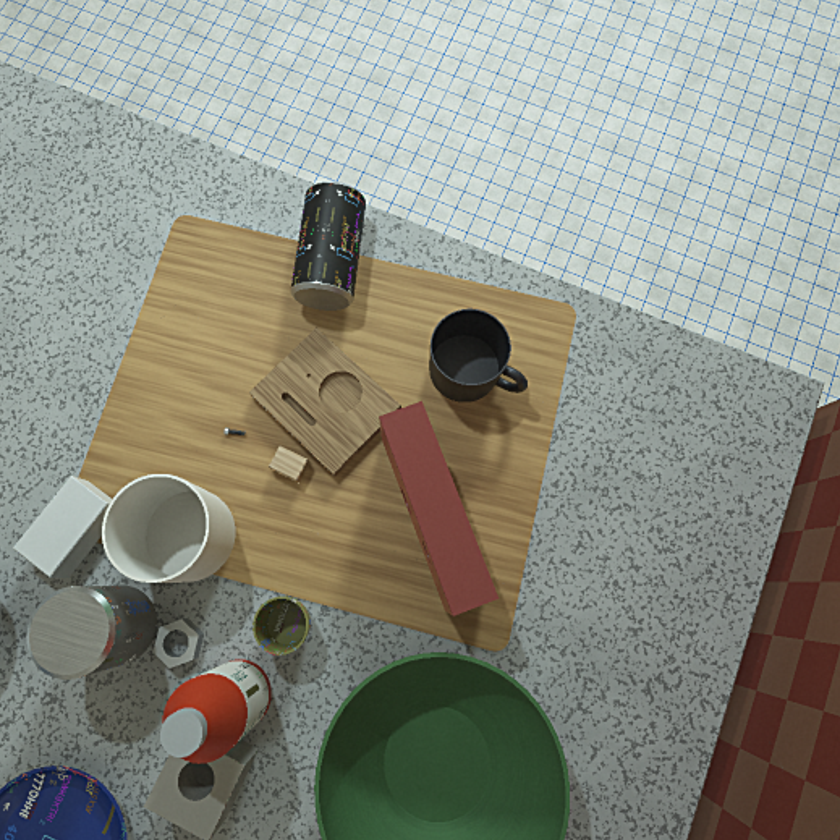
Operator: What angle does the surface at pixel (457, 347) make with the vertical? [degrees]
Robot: Approximately 89 degrees
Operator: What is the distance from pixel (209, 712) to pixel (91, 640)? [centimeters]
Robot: Approximately 13 centimeters
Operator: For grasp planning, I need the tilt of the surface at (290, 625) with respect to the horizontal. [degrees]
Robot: Approximately 0 degrees
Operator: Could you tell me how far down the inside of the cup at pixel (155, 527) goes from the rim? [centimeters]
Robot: Approximately 10 centimeters
